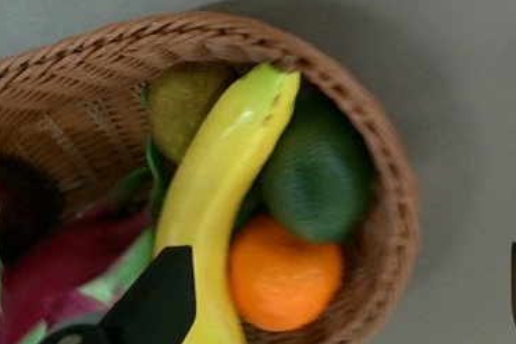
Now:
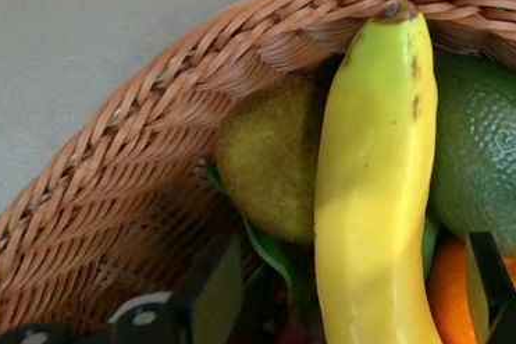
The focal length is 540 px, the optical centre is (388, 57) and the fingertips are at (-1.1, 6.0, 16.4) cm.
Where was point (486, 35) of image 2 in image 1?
[336, 101]
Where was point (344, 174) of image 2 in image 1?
[212, 136]
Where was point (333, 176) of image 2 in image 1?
[206, 134]
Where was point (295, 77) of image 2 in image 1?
[223, 64]
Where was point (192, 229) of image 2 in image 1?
[115, 122]
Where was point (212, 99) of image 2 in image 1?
[166, 53]
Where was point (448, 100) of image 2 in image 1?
[297, 125]
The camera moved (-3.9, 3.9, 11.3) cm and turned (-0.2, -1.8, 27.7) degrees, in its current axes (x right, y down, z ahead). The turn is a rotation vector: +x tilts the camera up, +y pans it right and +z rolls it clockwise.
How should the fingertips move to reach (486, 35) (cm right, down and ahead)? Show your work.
Match in image 1: (336, 101)
Lens distortion: small
Without the rotation = (336, 101) rotated by (0.2, 1.8, -27.7) degrees = (378, 114)
Shift in x = 378 - 486 = -108 px
Pixels from centre = 378 - 388 = -10 px
Depth = (focal length * move right - pixels from centre * move ahead) / shift = (540 * (-3.9) - (-10) * 11.3) / (-108) = (-2106 - (-113)) / (-108) = -1993 / (-108) = 18.5 cm
Right of the camera = (x - centre x) * depth / focal length = (486 - 388) * 18.5 / 540 = 3.4 cm
Down from the camera = (y - centre y) * depth / focal length = (35 - 57) * 18.5 / 540 = -0.8 cm
Offset = (right, down, depth) - fingertips = (3.4, -0.8, 18.5) - (-1.1, 6.0, 16.4) = (4.5, -6.8, 2.1) cm
Would closing now pinch that exact spot? no
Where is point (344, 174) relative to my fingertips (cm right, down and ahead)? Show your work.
Match in image 1: (212, 136)
Lens distortion: small
Without the rotation = (212, 136) rotated by (0.2, 1.8, -27.7) degrees = (286, 202)
Shift in x = 286 - 344 = -58 px
Pixels from centre = 286 - 388 = -102 px
Depth = (focal length * move right - pixels from centre * move ahead) / shift = (540 * (-3.9) - (-102) * 11.3) / (-58) = (-2106 - (-1152.6)) / (-58) = -953.4 / (-58) = 16.4 cm
Right of the camera = (x - centre x) * depth / focal length = (344 - 388) * 16.4 / 540 = -1.3 cm
Down from the camera = (y - centre y) * depth / focal length = (174 - 57) * 16.4 / 540 = 3.6 cm
Offset = (right, down, depth) - fingertips = (-1.3, 3.6, 16.4) - (-1.1, 6.0, 16.4) = (-0.2, -2.4, 0.0) cm
Would closing now pinch that exact spot? no
